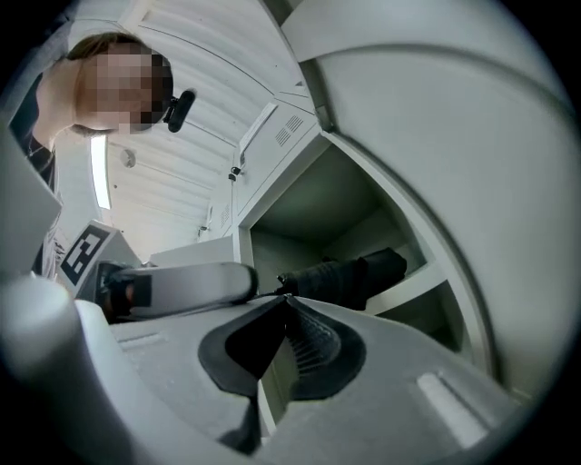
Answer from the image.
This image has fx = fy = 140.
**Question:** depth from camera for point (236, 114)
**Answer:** about 1.128 metres

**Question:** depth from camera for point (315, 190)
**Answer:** about 0.298 metres

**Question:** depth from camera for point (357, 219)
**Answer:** about 0.472 metres

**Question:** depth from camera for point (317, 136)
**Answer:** about 0.177 metres

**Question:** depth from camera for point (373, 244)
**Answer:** about 0.442 metres

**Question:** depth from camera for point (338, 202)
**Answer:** about 0.360 metres

